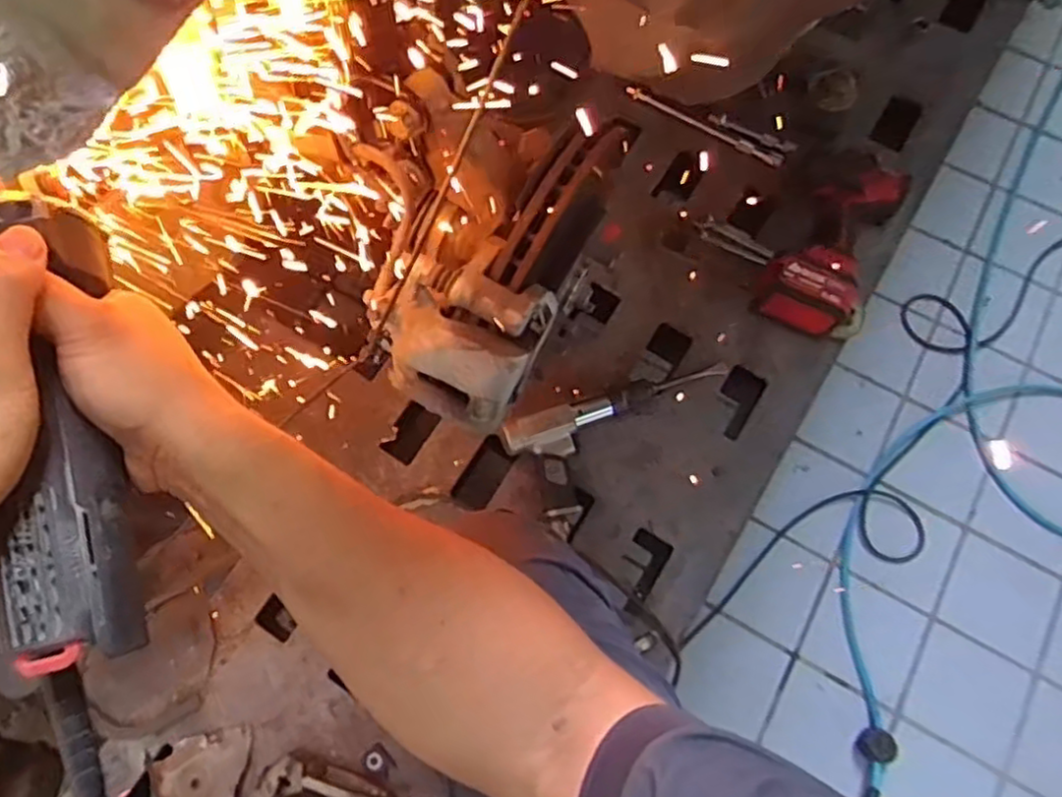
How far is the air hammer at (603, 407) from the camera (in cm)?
98.6
